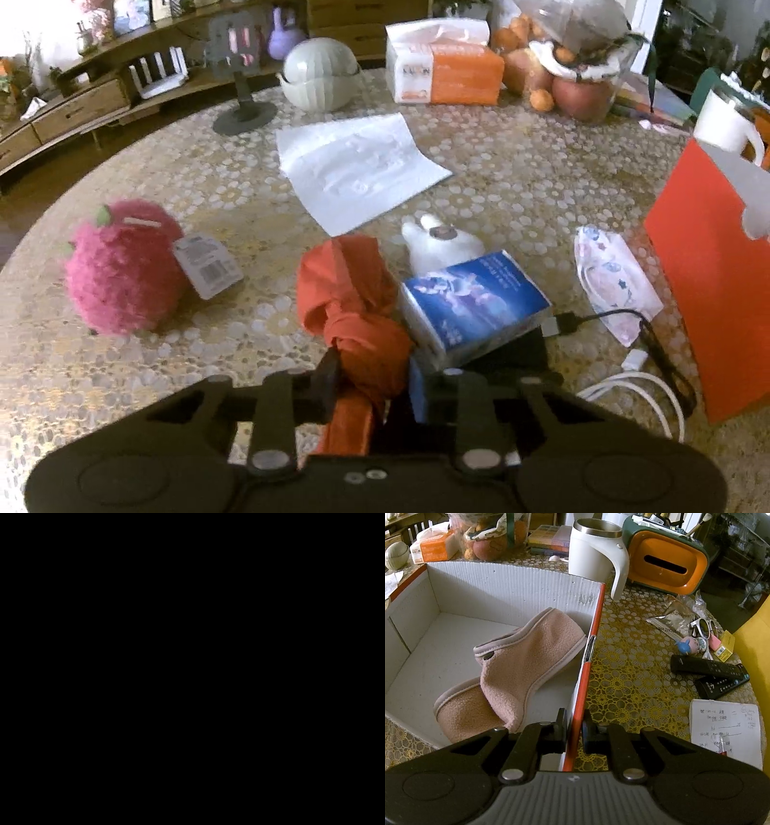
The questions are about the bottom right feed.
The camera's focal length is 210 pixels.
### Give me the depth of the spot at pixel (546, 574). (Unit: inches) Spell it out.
nine inches

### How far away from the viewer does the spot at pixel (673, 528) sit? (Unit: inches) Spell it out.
thirteen inches

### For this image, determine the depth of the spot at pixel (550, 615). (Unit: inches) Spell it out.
nine inches

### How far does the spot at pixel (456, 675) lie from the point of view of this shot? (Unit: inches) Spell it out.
ten inches

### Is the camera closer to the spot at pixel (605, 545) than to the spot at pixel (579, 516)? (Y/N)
Y

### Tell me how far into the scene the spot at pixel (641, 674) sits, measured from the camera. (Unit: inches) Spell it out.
twelve inches

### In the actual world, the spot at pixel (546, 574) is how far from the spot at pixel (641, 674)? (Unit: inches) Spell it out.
eight inches

